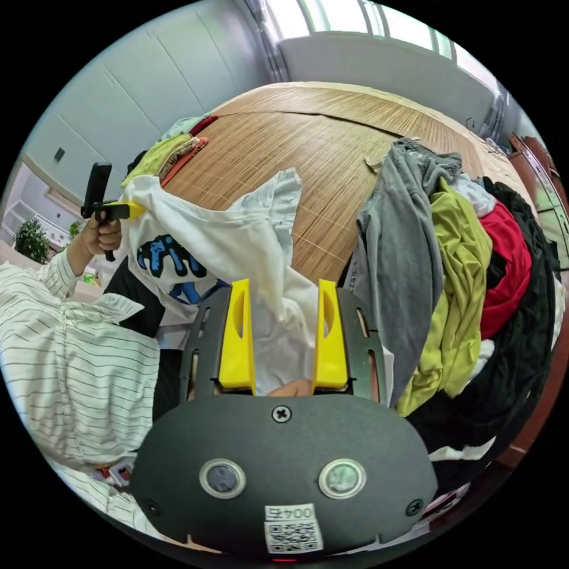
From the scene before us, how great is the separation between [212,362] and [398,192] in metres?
0.323

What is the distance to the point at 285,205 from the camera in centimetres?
34.4

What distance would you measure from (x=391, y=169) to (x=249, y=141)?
1.704 ft

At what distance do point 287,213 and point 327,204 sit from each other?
9.3cm

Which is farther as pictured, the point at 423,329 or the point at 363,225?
the point at 363,225

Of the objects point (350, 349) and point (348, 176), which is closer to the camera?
point (350, 349)

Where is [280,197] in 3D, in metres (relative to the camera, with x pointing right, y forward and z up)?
(-0.013, 0.355, 0.212)

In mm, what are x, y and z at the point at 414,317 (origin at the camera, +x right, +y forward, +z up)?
(160, 167, -37)

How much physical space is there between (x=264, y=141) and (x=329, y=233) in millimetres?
465

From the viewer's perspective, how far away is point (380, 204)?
251mm

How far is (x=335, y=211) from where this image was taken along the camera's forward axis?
1.063ft

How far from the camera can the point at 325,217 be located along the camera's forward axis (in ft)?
1.067

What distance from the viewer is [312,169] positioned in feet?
1.208

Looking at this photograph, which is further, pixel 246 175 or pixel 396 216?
pixel 246 175

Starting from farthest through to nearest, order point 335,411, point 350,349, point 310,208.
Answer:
point 310,208 → point 350,349 → point 335,411

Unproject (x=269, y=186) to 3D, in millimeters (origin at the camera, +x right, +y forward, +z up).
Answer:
(-41, 365, 248)

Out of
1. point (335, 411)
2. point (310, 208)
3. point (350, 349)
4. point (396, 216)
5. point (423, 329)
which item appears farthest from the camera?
point (310, 208)

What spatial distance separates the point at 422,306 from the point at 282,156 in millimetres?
516

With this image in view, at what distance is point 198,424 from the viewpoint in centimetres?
3.8

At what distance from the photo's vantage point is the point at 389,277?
0.197 meters

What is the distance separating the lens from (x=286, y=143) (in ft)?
1.387

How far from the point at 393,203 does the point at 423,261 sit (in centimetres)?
11.7

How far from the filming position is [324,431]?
0.039m
